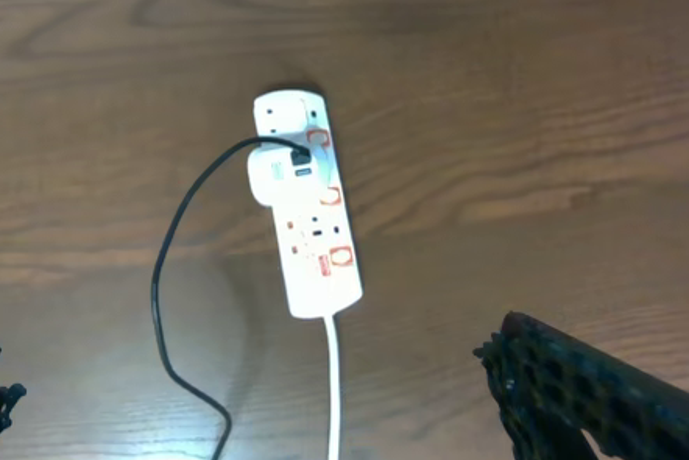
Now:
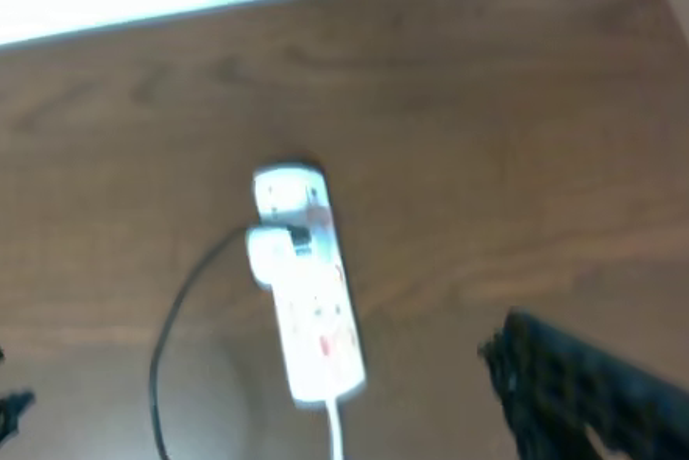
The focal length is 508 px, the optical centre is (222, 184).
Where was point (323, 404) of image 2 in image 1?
[321, 321]
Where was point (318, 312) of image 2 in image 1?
[317, 233]
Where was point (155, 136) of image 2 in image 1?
[152, 60]
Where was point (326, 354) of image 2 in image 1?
[325, 273]
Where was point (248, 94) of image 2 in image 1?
[247, 16]
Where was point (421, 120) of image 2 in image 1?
[424, 41]
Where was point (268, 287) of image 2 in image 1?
[268, 208]
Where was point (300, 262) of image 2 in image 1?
[299, 184]
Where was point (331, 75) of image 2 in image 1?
out of view
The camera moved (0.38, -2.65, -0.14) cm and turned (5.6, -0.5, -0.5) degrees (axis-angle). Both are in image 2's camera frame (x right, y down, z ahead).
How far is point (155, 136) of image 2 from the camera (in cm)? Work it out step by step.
Match in image 1: (152, 60)
Lens distortion: small
With the camera's turn undone = (152, 60) rotated by (-5.6, 0.5, 0.5) degrees = (159, 111)
Shift in y = 111 − 136 = -25 px
Pixels from centre = 111 − 184 = -73 px
Depth = (focal length × move down − pixels from centre × move ahead) / shift = (508 × (-2.65) − (-73) × (-0.14)) / (-25) = (-1346.2 − 10.22) / (-25) = -1356.42 / (-25) = 54.3 cm
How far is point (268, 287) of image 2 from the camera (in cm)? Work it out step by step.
Match in image 1: (268, 208)
Lens distortion: small
With the camera's turn undone = (268, 208) rotated by (-5.6, 0.5, 0.5) degrees = (273, 259)
Shift in y = 259 − 287 = -28 px
Pixels from centre = 259 − 184 = 75 px
Depth = (focal length × move down − pixels from centre × move ahead) / shift = (508 × (-2.65) − 75 × (-0.14)) / (-28) = (-1346.2 − (-10.5)) / (-28) = -1335.7 / (-28) = 47.7 cm
